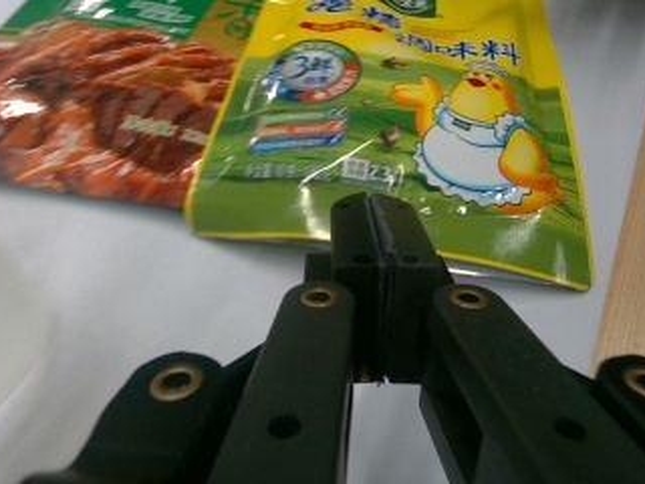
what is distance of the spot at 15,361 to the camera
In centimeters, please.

13.7 cm.

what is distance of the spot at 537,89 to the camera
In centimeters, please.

18.6 cm.

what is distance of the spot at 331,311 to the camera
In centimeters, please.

7.1 cm.

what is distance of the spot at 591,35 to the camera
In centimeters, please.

23.3 cm.

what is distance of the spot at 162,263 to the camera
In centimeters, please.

15.9 cm.

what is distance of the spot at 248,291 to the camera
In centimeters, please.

15.3 cm.

